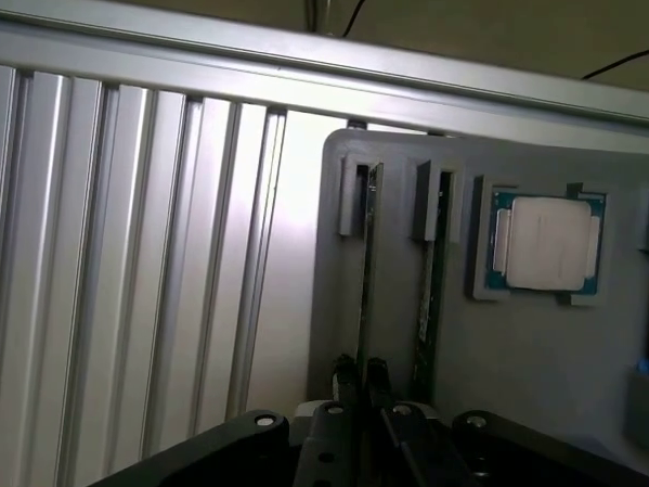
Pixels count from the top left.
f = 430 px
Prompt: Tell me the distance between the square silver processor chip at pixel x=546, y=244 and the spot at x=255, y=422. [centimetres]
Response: 15.6

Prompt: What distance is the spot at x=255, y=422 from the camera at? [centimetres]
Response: 9.8

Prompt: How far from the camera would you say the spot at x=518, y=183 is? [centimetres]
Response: 19.7

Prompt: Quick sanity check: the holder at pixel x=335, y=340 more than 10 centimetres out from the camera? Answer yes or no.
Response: Yes.

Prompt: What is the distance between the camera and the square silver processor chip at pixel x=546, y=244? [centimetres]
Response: 19.3

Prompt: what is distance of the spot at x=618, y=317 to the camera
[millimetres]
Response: 209

